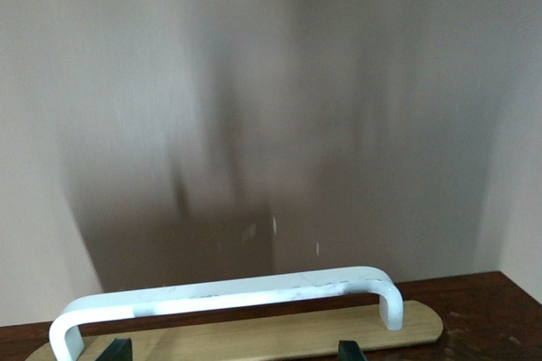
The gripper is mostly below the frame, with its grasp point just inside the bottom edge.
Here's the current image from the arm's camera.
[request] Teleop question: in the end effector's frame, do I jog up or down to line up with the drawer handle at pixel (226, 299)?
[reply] Up.
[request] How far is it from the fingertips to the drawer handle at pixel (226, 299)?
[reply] 23 mm.
